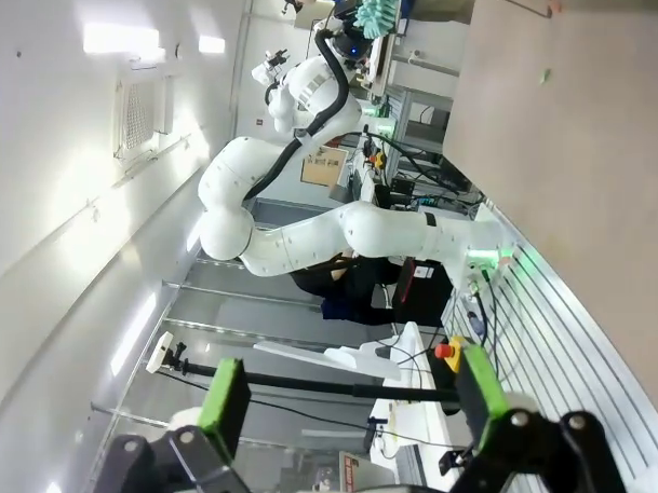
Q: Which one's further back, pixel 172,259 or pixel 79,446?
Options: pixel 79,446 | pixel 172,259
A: pixel 172,259
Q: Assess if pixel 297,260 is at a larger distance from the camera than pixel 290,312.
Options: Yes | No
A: No
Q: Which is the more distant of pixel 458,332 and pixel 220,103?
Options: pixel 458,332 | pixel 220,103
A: pixel 220,103
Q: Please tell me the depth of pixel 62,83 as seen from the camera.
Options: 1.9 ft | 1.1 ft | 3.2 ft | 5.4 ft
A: 5.4 ft
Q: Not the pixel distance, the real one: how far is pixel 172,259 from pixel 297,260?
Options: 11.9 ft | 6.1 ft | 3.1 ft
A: 11.9 ft
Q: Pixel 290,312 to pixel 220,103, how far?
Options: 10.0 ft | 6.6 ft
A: 10.0 ft
